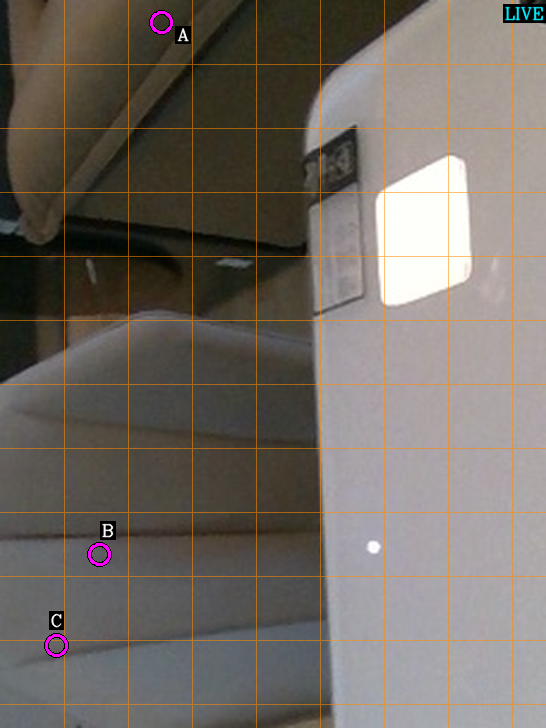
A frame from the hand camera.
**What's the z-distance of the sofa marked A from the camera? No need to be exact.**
125 cm or so.

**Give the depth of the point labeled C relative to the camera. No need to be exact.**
Roughly 100 cm from the viewpoint.

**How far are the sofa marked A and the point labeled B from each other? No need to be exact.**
About 66 cm, straight-line.

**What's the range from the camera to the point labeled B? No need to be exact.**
The camera is 104 cm from the point labeled B.

